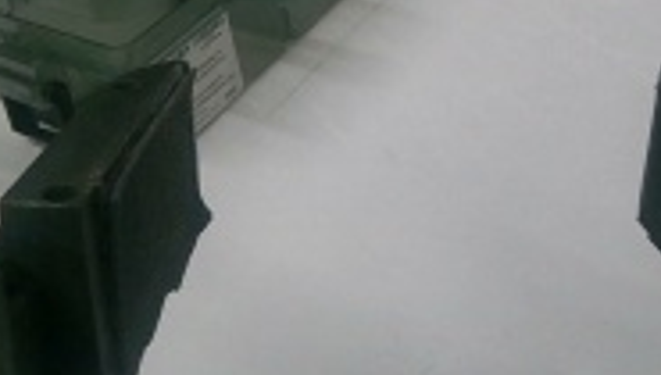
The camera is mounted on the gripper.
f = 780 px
The surface at x=605, y=283 appears at a camera distance of 0.173 m.
The camera's distance to the surface at x=505, y=180 comes out to 0.199 m.
Going straight from the surface at x=605, y=283 to the surface at x=502, y=355 covers 0.030 m.
The image puts the surface at x=502, y=148 at a depth of 0.208 m.
Comparing how far the surface at x=502, y=355 and the surface at x=269, y=219 are from the camera, the nearer is the surface at x=502, y=355.
The segment joining the surface at x=502, y=148 and the surface at x=505, y=180 has a length of 0.012 m.
The surface at x=284, y=166 lies at a distance from the surface at x=37, y=233 of about 0.145 m.
The surface at x=37, y=233 appears at a camera distance of 0.071 m.
